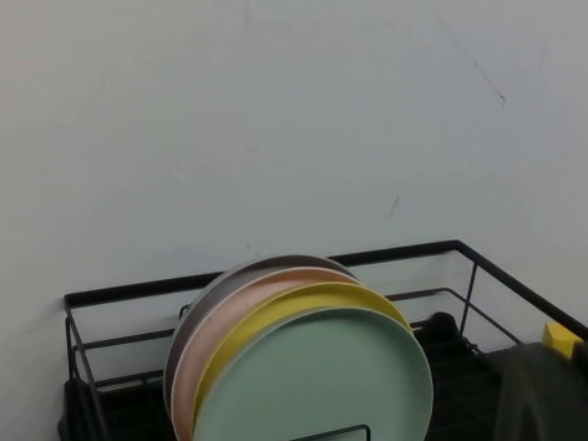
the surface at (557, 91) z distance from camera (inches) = 32.2
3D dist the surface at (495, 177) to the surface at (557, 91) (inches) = 4.4
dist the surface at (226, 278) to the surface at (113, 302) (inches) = 6.8
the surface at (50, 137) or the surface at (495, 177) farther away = surface at (495, 177)
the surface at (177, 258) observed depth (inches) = 28.6
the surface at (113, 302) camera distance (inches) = 28.3
